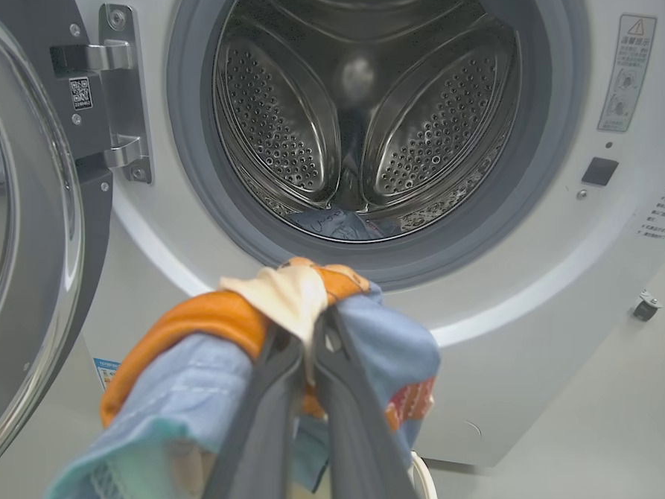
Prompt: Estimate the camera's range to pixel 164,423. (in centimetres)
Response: 6.7 centimetres.

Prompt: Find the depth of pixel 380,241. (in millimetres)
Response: 397 millimetres.

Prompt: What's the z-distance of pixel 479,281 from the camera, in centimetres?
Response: 37.0 centimetres.

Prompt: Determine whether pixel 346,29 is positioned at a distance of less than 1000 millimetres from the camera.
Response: Yes.

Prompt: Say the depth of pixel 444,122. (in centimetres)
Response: 60.2 centimetres.

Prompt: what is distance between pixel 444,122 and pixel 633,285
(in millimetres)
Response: 358 millimetres.

